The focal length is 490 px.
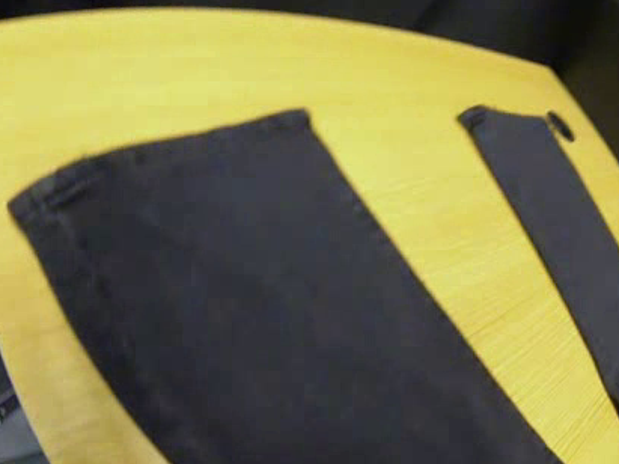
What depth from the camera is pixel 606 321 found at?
341mm

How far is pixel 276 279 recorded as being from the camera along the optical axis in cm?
22.7

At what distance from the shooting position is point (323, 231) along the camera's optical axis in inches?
10.20

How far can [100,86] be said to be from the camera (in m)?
0.249

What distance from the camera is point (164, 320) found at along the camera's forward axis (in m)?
0.190

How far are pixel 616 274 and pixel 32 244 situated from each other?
46.4 centimetres

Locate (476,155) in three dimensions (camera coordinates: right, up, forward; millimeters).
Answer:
(138, 77, 389)

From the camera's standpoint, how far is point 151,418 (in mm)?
165

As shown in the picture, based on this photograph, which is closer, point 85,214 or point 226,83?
point 85,214

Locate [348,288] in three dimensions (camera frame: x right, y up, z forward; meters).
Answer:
(0.020, -0.033, 0.244)

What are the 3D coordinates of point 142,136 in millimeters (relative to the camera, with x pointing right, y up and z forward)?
(-90, 60, 243)

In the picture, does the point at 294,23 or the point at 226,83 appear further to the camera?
the point at 294,23

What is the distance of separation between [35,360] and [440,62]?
46.4 cm

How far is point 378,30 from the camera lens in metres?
0.443

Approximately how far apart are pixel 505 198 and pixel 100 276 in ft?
1.024

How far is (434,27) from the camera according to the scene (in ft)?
2.407

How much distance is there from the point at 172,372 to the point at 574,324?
11.70 inches

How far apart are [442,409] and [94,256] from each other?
187 mm

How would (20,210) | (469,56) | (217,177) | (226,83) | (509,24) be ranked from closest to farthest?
(20,210)
(217,177)
(226,83)
(469,56)
(509,24)

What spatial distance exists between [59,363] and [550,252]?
35.2cm

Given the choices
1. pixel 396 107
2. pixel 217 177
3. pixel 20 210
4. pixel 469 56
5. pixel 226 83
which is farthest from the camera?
pixel 469 56

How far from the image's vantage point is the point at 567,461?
0.787ft
